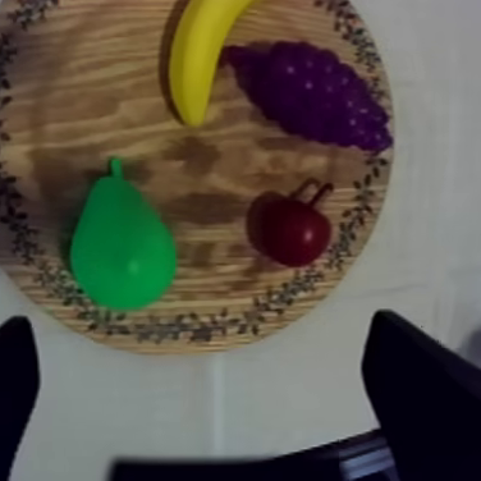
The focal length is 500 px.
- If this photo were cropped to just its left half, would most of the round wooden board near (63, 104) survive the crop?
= yes
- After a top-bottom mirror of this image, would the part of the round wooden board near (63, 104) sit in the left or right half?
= left
